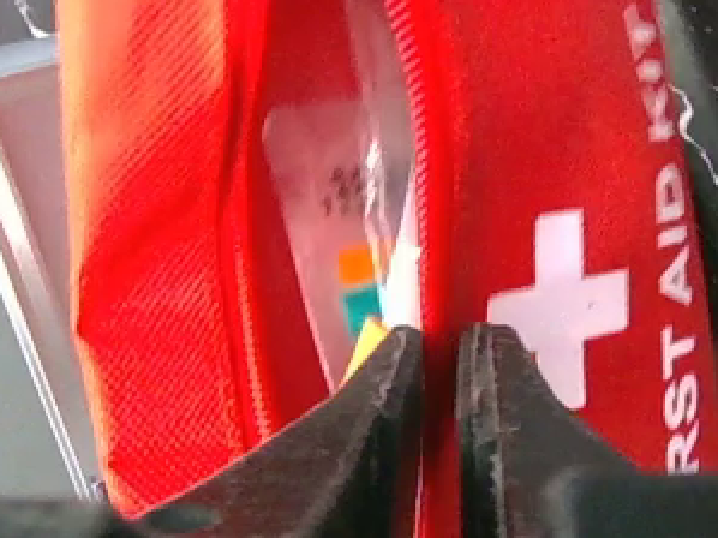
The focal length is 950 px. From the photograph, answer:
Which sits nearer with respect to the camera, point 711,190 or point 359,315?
point 359,315

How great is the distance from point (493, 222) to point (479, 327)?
2.0cm

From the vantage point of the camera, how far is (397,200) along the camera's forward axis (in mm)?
168

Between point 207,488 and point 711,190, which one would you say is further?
point 711,190

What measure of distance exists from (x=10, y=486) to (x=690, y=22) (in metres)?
0.331

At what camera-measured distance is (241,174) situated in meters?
0.163

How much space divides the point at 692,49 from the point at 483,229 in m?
0.100

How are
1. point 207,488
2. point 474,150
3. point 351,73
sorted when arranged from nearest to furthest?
point 207,488 → point 474,150 → point 351,73

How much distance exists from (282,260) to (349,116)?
2.9 cm

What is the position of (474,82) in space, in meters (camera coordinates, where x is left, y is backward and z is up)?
(-0.019, -0.152, 0.030)

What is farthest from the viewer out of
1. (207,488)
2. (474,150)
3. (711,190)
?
(711,190)

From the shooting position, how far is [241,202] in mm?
164

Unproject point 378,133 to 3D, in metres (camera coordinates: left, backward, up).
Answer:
(-0.004, -0.172, 0.025)

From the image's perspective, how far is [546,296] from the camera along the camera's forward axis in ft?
0.532

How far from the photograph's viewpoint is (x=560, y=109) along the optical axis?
6.52 inches

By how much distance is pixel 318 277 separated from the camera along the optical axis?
0.173 m

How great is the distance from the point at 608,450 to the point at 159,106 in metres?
0.099

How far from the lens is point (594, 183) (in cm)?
17.0

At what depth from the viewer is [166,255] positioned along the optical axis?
16.6 centimetres

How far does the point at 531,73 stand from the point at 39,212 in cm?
14.5

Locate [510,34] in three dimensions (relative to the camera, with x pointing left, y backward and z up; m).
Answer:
(-0.026, -0.160, 0.040)

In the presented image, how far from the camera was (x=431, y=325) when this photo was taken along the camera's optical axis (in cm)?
14.5
